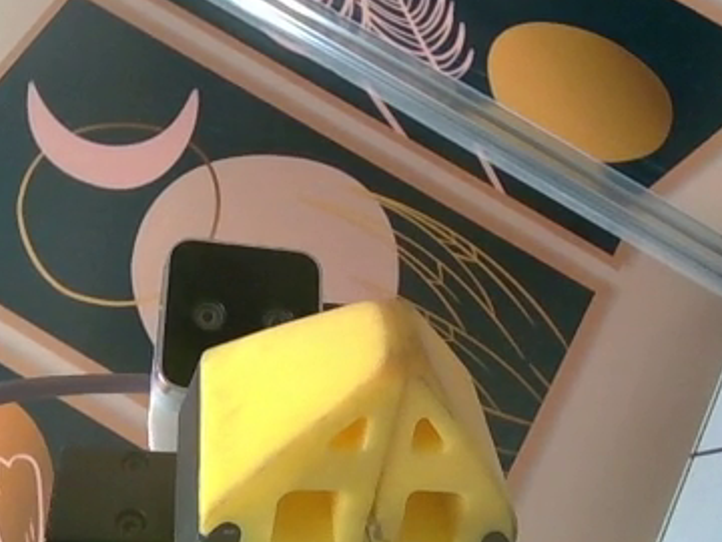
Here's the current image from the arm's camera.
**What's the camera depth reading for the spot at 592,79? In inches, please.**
About 27.6 inches.

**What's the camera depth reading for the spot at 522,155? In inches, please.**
About 31.5 inches.

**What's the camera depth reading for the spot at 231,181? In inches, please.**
About 30.0 inches.

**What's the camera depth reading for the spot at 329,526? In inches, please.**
About 4.6 inches.

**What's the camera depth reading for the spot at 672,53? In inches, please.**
About 25.1 inches.

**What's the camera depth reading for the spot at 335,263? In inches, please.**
About 29.6 inches.

